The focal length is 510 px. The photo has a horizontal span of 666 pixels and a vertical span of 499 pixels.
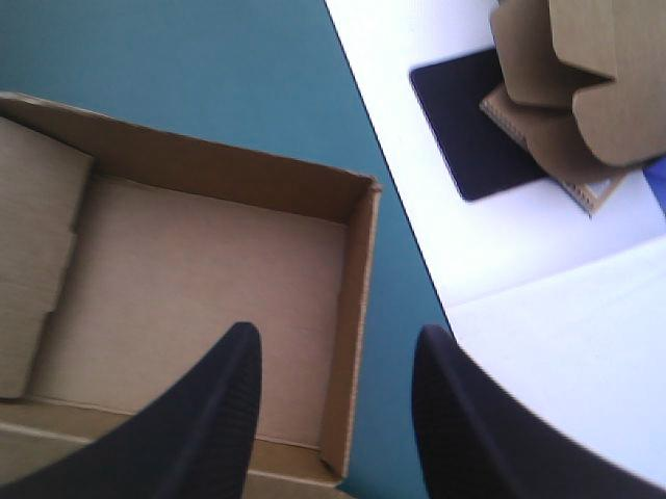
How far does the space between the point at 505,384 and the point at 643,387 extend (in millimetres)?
120

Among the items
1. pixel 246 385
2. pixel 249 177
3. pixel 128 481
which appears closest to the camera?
pixel 128 481

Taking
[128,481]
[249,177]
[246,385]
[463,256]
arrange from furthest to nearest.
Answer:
[463,256] > [249,177] > [246,385] > [128,481]

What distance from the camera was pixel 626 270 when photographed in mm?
466

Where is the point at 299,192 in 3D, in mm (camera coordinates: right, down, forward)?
(-25, -25, 396)

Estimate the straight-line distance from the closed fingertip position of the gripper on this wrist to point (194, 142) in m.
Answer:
0.252

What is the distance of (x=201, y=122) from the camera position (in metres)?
0.464

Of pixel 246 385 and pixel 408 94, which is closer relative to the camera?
pixel 246 385

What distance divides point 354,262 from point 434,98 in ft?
0.696

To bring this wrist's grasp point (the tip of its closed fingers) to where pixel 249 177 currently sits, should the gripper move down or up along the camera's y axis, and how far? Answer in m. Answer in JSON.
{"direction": "up", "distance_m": 0.068}

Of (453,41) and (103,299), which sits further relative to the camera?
(453,41)

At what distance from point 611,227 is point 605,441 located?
188 mm

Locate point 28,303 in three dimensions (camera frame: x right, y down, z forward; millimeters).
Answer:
(-211, 54, 361)

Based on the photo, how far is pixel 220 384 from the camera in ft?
0.292

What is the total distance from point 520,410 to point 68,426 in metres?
0.307

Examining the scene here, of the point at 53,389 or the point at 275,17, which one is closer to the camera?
the point at 53,389

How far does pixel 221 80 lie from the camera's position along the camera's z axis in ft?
1.571

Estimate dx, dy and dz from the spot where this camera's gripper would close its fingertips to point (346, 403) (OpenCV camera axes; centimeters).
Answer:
(0.8, 7.8, 19.6)

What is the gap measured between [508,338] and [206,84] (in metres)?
0.349

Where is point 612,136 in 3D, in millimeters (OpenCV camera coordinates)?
(223, -70, 411)

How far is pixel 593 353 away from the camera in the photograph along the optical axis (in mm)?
438

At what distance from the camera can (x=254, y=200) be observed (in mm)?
431

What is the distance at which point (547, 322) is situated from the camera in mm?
442

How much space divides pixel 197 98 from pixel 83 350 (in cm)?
23.4

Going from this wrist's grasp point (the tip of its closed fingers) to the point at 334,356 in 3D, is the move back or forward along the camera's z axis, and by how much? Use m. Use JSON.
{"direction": "forward", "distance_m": 0.279}

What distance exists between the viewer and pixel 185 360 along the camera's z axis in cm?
40.1

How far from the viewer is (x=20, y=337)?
0.353m
